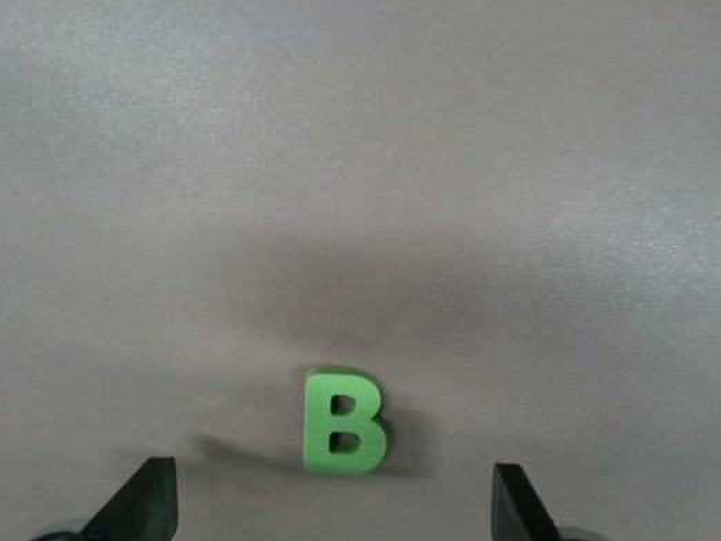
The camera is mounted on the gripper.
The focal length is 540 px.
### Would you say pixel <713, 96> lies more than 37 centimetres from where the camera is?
no

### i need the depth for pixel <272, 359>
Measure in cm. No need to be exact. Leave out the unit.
16

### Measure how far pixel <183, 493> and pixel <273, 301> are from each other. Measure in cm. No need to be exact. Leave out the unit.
7

